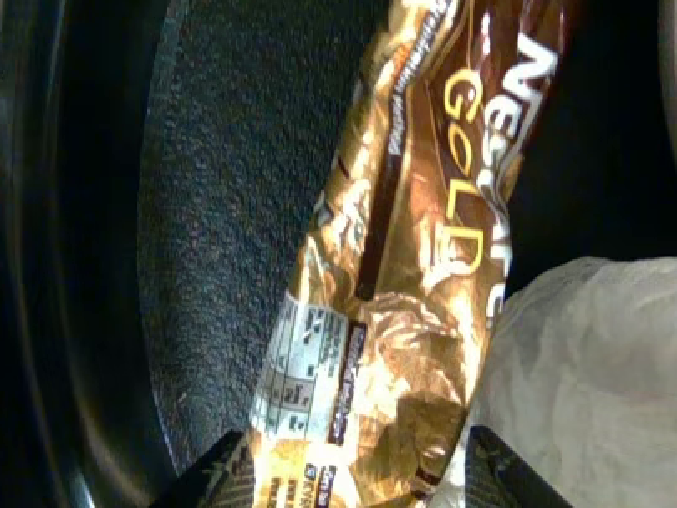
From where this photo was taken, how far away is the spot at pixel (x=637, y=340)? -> The depth is 8.0 centimetres.
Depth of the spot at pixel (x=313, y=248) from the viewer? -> About 8.5 centimetres from the camera.
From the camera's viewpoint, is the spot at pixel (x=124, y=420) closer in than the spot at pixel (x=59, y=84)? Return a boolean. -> False
